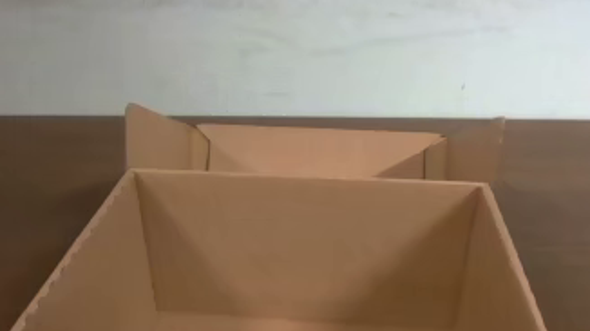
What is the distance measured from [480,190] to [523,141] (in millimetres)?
308

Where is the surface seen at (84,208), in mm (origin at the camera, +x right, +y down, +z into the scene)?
(-174, 36, 481)

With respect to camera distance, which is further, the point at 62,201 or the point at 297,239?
the point at 62,201

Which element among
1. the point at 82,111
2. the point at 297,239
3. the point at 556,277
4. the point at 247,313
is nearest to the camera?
the point at 297,239

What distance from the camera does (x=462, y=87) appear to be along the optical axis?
0.622 metres

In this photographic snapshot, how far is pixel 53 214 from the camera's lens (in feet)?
1.561

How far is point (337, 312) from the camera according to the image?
1.154 ft

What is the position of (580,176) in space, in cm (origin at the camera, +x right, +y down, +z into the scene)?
(25.2, 1.0, 52.1)

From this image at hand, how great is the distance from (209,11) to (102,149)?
6.76 inches

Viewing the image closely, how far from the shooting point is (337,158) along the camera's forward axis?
0.448 meters

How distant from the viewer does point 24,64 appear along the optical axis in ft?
2.064

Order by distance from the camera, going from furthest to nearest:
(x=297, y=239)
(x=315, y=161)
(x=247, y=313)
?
(x=315, y=161)
(x=247, y=313)
(x=297, y=239)

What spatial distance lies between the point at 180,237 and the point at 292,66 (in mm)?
323

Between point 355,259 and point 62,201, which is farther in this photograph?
point 62,201

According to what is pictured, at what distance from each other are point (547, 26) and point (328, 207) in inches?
15.23

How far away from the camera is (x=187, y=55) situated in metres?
0.618

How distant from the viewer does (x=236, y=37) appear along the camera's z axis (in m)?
0.607

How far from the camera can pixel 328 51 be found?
0.610 m

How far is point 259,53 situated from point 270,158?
0.637 ft

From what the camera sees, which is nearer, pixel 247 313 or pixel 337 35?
pixel 247 313

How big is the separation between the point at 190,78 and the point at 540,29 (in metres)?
0.355

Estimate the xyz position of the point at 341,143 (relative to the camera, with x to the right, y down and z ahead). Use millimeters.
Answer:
(35, -16, 448)

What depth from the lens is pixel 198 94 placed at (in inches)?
25.10
